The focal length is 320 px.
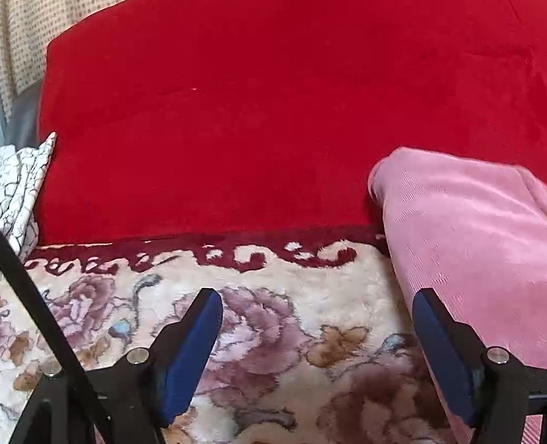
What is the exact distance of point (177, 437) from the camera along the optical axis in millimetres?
180

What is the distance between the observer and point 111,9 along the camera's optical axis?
53.1 centimetres

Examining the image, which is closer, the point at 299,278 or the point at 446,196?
the point at 446,196

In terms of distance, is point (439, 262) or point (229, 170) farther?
point (229, 170)

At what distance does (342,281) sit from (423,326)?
0.656 feet

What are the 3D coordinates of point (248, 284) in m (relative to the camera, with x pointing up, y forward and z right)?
(-0.063, 0.316, -0.026)

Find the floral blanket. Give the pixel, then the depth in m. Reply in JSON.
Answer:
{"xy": [265, 345], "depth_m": 0.252}

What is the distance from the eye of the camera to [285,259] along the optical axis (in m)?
0.340

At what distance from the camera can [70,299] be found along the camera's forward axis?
342 mm

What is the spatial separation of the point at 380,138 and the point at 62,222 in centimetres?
58.6

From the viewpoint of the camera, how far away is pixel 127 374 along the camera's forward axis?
71mm

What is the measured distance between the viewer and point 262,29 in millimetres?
453

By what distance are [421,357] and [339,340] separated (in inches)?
2.68

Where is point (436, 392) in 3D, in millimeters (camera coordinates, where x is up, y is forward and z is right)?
(-119, 171, 107)

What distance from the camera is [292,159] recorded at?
1.431 ft

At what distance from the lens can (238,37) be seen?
1.512ft

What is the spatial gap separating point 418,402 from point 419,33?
1.651 ft

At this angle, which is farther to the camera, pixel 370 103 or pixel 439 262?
pixel 370 103
